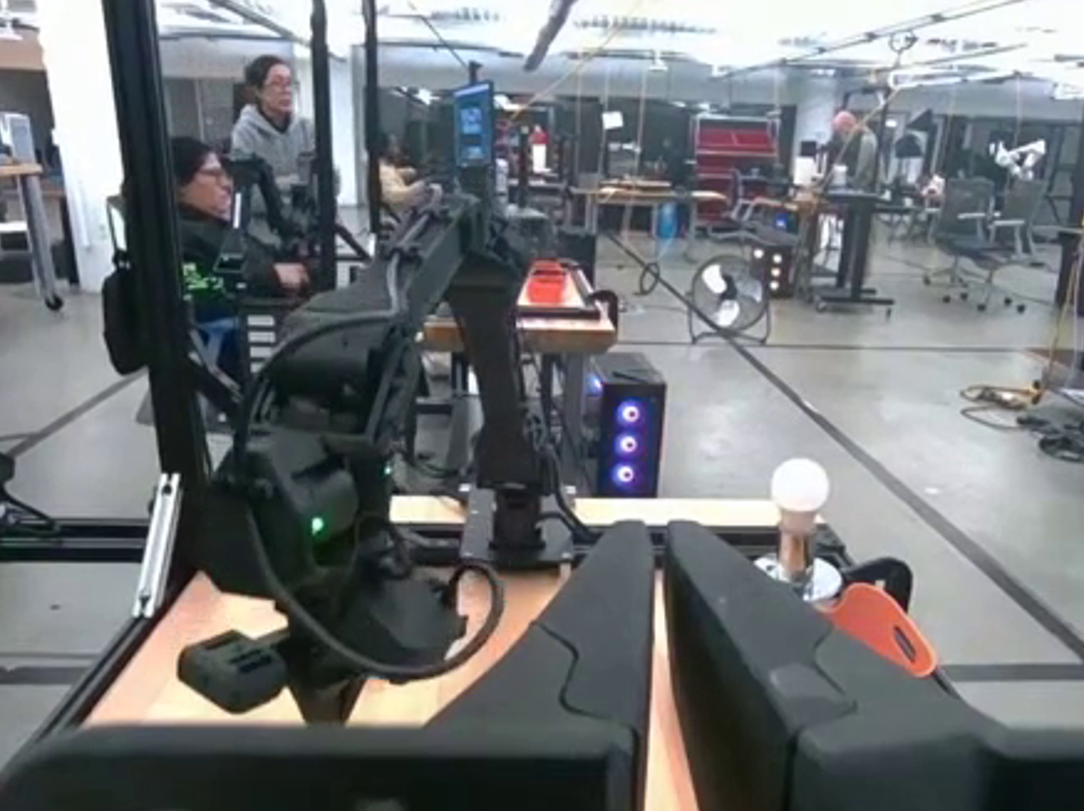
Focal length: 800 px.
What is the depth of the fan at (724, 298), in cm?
560.0
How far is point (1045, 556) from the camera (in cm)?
289.8
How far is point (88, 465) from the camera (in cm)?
325.3
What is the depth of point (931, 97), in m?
5.135
